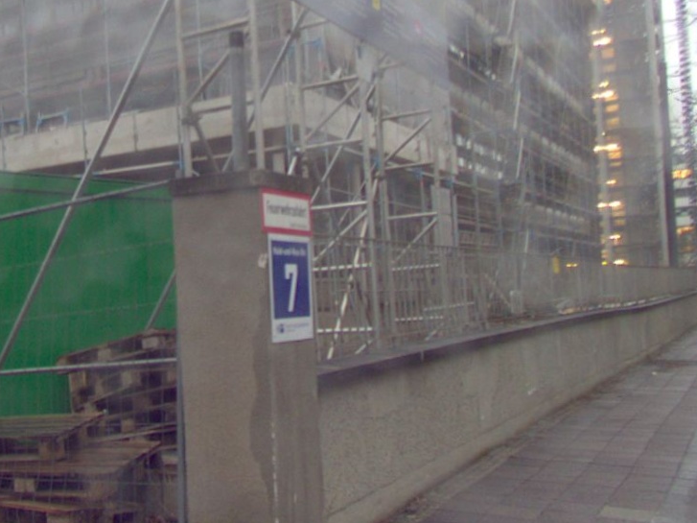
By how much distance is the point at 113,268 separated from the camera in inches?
388

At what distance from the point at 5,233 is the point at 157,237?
7.02ft

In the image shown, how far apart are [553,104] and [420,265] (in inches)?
2164

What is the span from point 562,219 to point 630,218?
10453 mm

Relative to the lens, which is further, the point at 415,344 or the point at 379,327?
the point at 415,344

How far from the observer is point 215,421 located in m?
6.11

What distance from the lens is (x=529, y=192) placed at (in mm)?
49720

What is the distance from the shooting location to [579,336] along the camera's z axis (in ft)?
40.9

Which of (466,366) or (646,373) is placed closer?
(466,366)

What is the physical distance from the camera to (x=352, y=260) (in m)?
6.04

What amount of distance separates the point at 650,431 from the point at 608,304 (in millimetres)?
6298

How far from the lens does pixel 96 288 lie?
9.62 metres

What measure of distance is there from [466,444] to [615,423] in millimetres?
3123

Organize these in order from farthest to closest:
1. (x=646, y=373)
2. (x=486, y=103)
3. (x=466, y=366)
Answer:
(x=486, y=103)
(x=646, y=373)
(x=466, y=366)

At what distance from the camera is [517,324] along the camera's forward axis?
9.88 meters

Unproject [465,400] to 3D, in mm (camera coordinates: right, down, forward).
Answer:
(844, 1028, 7661)

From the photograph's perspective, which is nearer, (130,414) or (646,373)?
(130,414)

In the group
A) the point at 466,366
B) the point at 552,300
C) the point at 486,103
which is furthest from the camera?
the point at 486,103

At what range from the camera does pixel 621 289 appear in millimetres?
17248

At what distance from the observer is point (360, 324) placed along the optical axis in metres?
6.06

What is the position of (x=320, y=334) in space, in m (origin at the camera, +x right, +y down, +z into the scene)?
(-0.14, 0.35, 4.80)

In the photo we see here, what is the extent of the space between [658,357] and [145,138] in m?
11.6

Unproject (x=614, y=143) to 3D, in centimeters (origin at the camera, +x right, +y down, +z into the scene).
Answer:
(1794, -800, 7404)
